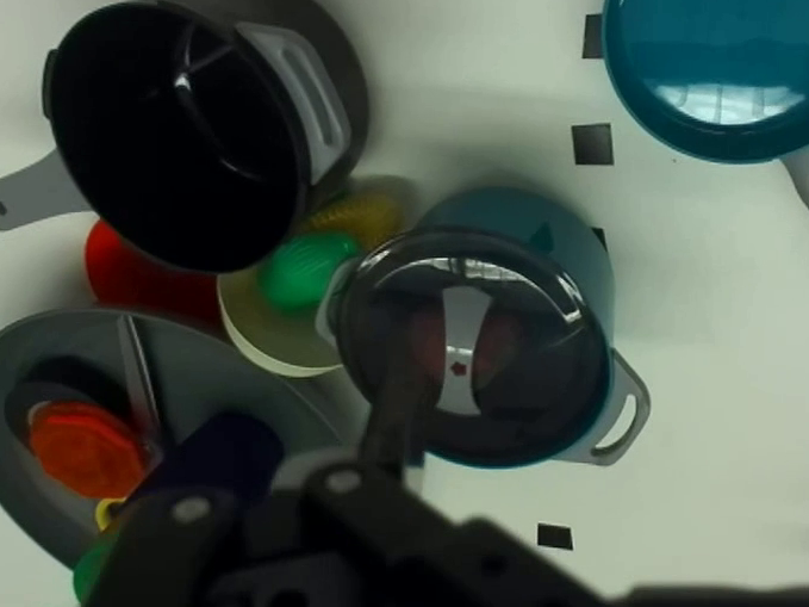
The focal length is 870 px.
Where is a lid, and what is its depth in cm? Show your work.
Location: (467, 330)
Opposite edges: (372, 253), (582, 435)
Span in the image = √((582 - 372)² + (435 - 253)²) = 278 px
Actual span ≈ 12.0 cm
Distance from the camera = focal length × actual span / span in the image = 870 × 12.0 / 278 = 37.6 cm
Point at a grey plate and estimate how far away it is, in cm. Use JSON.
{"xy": [209, 382], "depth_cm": 49.4}
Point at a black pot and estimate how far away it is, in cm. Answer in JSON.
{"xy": [203, 80], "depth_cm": 41.3}
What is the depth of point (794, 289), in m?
0.42
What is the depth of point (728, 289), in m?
0.43
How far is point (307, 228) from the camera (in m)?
0.41
